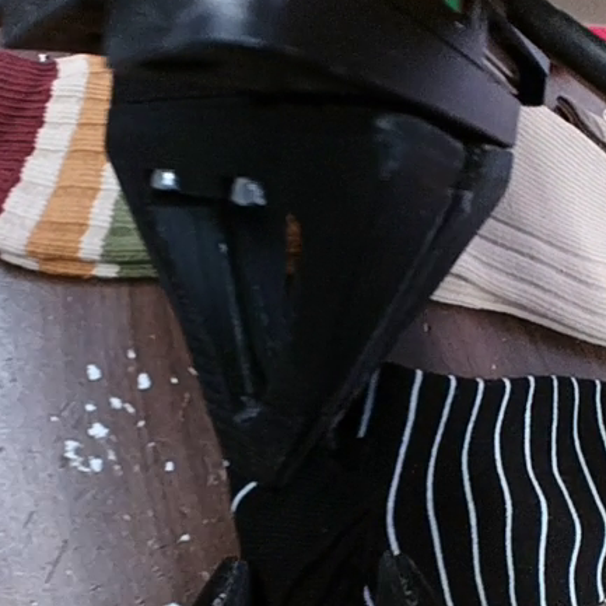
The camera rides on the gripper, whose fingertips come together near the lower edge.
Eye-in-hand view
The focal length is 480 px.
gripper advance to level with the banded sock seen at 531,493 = 1.1 in.
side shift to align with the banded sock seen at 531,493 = 2.4 in right.
